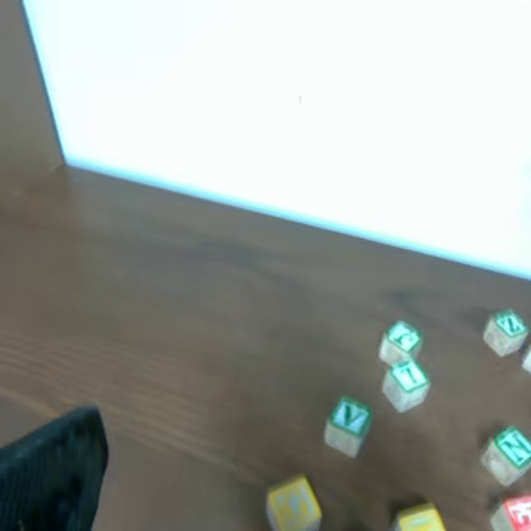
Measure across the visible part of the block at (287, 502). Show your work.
Real size: about 3.4 cm
Edge pixels: (267, 502), (316, 502)
Apparent size = 316 - 267 = 49 px
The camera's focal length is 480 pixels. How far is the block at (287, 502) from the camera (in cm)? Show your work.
Depth = focal length * real size / apparent size = 480 * 3.4 / 49 = 33.3 cm
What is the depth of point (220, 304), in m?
0.517
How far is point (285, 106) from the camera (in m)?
0.561
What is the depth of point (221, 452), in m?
0.392
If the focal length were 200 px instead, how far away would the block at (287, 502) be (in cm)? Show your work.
Depth = focal length * real size / apparent size = 200 * 3.4 / 49 = 13.9 cm
